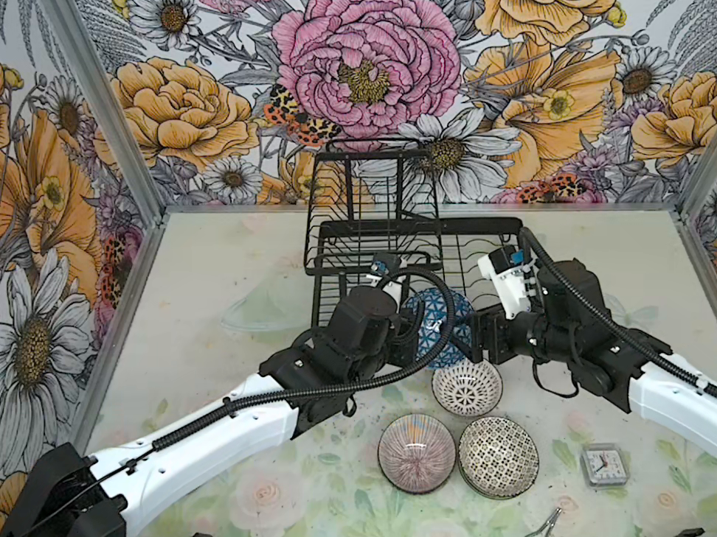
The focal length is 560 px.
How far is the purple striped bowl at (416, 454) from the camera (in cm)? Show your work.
Endpoints: (381, 436), (452, 471)
Real size ≈ 11.6 cm
Apparent size = √((452 − 381)² + (471 − 436)²) = 79 px
Depth = focal length × real size ÷ apparent size = 560 × 11.6 ÷ 79 = 82.2 cm
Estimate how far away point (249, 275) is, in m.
1.130
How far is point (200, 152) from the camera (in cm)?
116.6
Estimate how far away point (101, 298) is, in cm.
106.5
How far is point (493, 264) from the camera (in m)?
0.738
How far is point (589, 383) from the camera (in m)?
0.612
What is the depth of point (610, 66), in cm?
102.1
